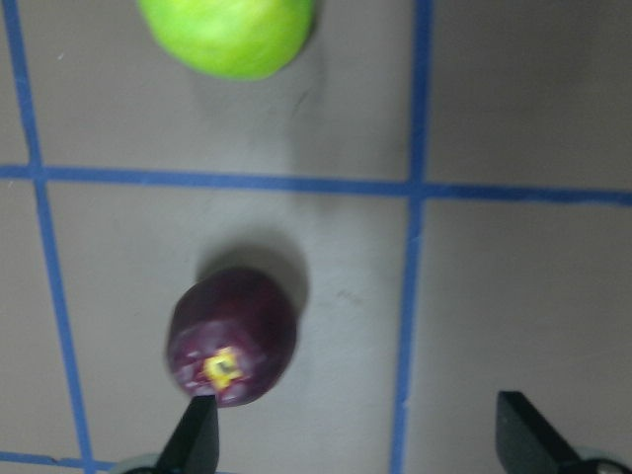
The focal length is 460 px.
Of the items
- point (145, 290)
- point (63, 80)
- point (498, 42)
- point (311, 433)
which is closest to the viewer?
point (498, 42)

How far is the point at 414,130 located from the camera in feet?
0.872

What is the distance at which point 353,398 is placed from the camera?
323mm

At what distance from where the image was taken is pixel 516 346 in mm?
302

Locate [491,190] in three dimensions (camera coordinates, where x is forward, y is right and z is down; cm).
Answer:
(27.3, 10.3, -2.9)

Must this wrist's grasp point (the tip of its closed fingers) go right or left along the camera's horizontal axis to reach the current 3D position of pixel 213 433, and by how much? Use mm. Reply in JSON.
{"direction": "left", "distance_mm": 45}

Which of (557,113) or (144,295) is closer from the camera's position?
(557,113)

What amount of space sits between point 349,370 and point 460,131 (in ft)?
0.568

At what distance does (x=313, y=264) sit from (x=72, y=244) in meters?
0.161

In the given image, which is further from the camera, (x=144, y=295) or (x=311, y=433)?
(x=311, y=433)

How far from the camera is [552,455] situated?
4.33 inches

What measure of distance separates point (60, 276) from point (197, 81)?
0.164 m

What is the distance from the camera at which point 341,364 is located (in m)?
0.316

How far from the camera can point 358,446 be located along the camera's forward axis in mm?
335

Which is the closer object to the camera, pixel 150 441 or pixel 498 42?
pixel 498 42

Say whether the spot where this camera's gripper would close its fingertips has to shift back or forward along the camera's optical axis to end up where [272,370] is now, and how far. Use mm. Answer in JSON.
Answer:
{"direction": "forward", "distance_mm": 101}

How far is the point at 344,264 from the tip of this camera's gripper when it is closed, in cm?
14.0

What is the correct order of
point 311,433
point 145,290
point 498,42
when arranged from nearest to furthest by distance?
point 498,42 → point 145,290 → point 311,433

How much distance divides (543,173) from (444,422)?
18.2 cm

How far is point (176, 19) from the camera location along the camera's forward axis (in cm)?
19.7

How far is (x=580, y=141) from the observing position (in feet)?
0.855

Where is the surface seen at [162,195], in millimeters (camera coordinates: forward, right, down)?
(289, -98, -28)

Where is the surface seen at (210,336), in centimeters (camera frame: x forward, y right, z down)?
(24.7, -5.8, 5.3)

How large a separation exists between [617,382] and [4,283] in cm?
42.2

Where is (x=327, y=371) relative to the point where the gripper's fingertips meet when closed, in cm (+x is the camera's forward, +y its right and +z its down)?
(15.8, -0.6, 3.5)

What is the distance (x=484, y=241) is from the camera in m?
0.282

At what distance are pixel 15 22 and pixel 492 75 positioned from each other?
27.6 centimetres
